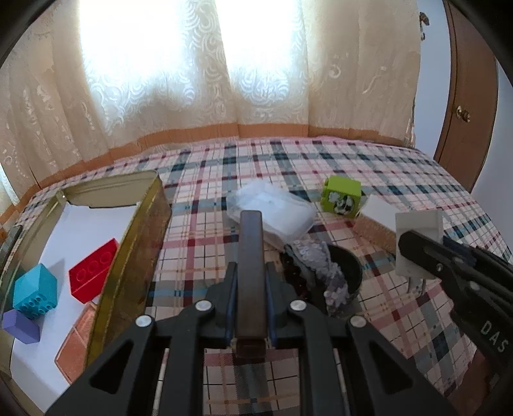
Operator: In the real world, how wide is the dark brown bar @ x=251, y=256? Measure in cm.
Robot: 1.5 centimeters
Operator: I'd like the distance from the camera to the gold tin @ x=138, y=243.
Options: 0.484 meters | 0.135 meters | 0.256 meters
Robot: 0.135 meters
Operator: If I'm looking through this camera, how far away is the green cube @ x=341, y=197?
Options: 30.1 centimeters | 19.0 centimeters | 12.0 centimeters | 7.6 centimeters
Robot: 19.0 centimeters
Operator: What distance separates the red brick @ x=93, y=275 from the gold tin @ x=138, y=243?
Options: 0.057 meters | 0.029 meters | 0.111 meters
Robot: 0.057 meters
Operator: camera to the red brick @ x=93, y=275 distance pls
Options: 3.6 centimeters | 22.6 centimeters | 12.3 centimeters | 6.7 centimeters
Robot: 12.3 centimeters
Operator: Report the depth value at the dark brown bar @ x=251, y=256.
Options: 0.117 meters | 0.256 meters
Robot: 0.117 meters
